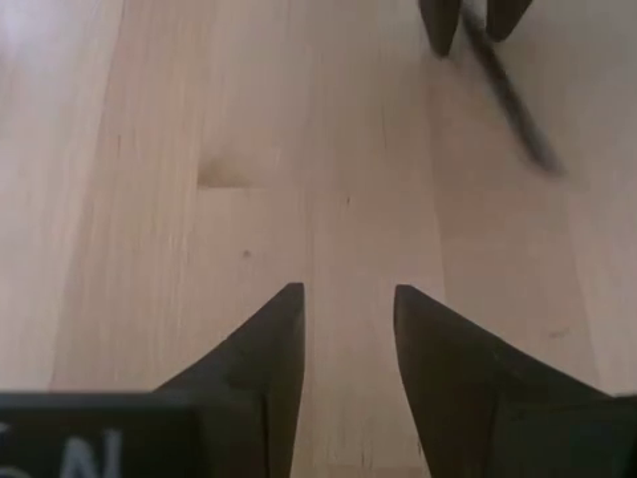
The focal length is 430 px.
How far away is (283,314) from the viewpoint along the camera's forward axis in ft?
0.275

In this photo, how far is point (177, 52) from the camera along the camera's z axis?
0.650ft

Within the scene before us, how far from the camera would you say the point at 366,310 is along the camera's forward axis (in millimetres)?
152

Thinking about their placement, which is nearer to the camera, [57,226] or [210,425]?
[210,425]

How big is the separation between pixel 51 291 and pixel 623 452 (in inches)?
6.97

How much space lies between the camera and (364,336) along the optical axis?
5.84 inches

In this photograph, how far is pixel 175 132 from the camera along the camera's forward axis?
0.184 meters

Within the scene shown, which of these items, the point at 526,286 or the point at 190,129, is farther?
the point at 190,129

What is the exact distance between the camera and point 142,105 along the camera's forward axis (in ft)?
0.624

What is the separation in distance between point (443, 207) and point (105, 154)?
0.141m

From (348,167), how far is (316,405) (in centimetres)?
8.9

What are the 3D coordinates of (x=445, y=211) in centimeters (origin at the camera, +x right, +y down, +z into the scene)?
(4.8, -1.0, 16.4)

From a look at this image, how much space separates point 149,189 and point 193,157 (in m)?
0.022

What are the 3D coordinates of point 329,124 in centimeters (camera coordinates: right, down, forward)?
(0.5, -4.8, 18.0)

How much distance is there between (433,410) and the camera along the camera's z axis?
86 mm

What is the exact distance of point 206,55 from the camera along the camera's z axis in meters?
0.196

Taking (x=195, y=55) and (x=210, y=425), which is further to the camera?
(x=195, y=55)

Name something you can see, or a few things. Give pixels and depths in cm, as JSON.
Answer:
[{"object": "dark pen", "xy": [511, 97], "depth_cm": 18.0}]
